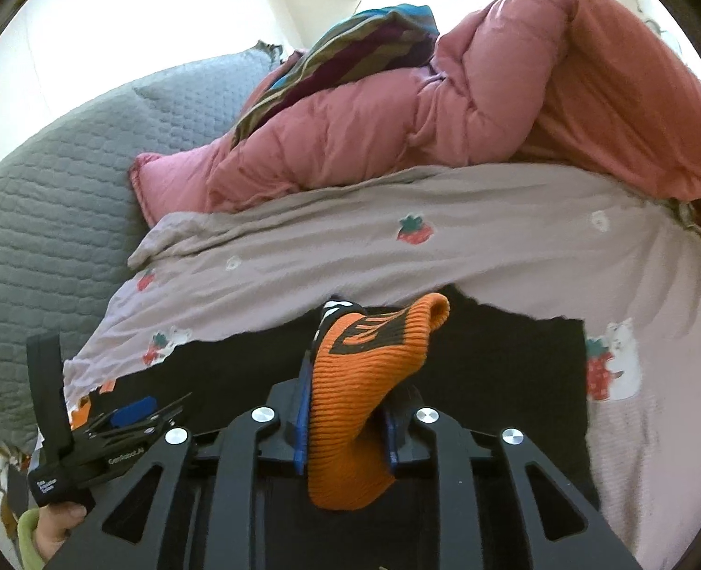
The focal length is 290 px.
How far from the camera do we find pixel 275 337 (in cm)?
32.1

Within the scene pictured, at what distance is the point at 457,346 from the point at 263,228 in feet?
1.388

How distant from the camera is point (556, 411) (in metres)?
0.170

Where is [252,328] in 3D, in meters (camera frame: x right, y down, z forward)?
(-0.126, 0.056, 0.351)

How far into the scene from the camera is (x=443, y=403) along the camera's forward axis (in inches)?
8.40

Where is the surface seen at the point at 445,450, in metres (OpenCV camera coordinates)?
(0.025, 0.042, 0.062)

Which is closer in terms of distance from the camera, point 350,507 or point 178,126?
point 350,507

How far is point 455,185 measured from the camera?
40.9cm

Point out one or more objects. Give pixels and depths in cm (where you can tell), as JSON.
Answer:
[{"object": "striped multicolour cloth", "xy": [346, 49], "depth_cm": 40.5}, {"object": "grey quilted cushion", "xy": [43, 216]}]

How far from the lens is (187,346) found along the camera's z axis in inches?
12.67

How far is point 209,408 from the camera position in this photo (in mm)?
266

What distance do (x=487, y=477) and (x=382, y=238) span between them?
0.357 metres

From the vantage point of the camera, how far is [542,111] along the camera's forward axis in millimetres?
350

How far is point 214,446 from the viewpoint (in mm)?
66

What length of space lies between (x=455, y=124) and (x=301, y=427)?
445 mm

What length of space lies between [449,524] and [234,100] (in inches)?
56.28

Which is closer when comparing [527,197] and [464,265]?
[464,265]

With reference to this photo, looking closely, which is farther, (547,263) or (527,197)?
(527,197)
